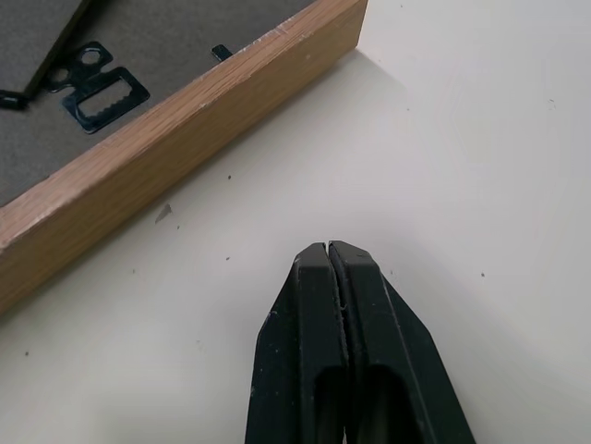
From the camera's viewpoint, is point (x=375, y=136) closer in than point (x=103, y=244)? no
Depth reading at point (x=49, y=164), in inches? Reply in plain English. 4.2 inches.
Which is nearer to us in this shot, point (x=266, y=22) or point (x=166, y=120)? Reply in plain English. Point (x=166, y=120).
